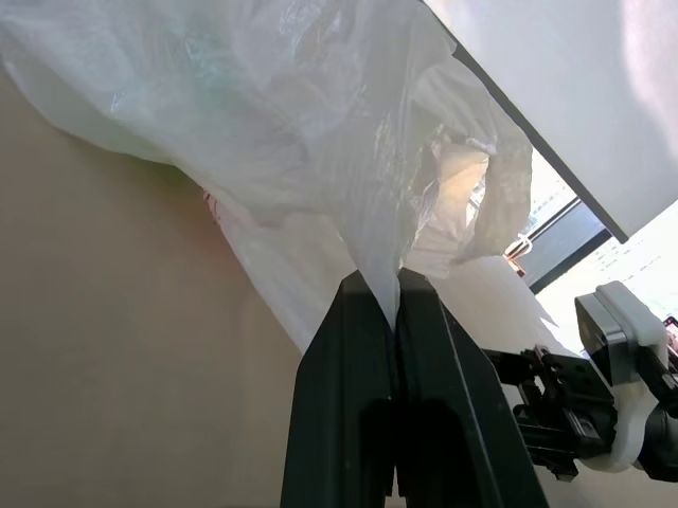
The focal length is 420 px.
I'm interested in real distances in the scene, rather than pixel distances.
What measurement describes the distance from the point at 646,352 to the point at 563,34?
0.895 metres

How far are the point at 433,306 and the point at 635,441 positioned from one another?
22.8 centimetres

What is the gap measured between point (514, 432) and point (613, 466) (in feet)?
0.761

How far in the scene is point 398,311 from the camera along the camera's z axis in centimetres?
7.4

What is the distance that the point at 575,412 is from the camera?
0.764 ft

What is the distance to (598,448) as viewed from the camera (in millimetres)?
228

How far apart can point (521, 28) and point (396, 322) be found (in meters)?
1.006

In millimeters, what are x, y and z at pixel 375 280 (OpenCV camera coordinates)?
(7, 5, 76)

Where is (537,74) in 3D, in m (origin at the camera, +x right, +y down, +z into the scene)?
(0.442, -0.402, 0.918)

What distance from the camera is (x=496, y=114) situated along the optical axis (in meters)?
0.194

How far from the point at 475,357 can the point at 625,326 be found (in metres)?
0.216

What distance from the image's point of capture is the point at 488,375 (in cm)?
6.4

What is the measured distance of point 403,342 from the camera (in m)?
0.068

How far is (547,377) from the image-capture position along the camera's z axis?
24.9 cm

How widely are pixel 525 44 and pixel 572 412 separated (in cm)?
89.0

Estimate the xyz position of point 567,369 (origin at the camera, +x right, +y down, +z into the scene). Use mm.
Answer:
(136, 69, 245)

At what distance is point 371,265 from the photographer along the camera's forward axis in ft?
0.254

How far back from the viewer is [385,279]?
7.6 cm
